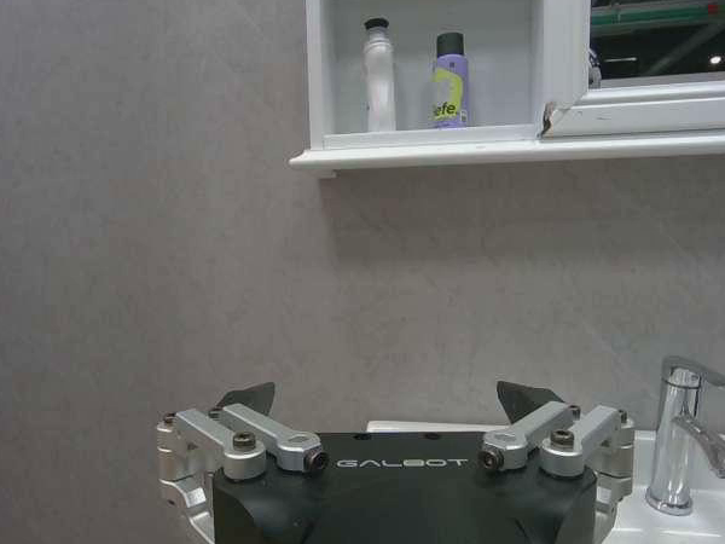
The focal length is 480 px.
From the viewpoint of this photo, the purple bottle located at (x=447, y=84) is twenty-two inches away.
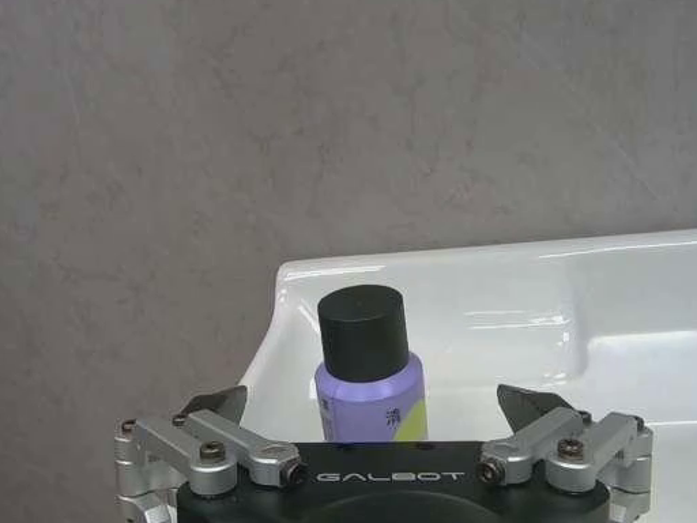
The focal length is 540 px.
From the viewpoint of this photo, point (x=613, y=240) is fourteen inches away.
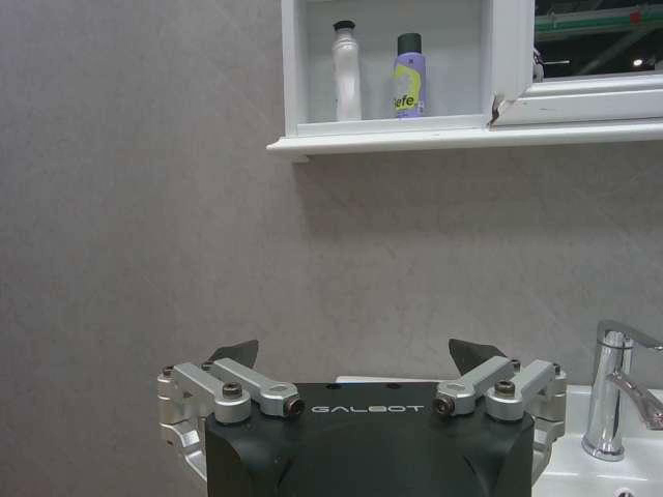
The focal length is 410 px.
From the viewpoint of this photo, the lowest cabinet located at (x=383, y=129) is twenty-one inches away.
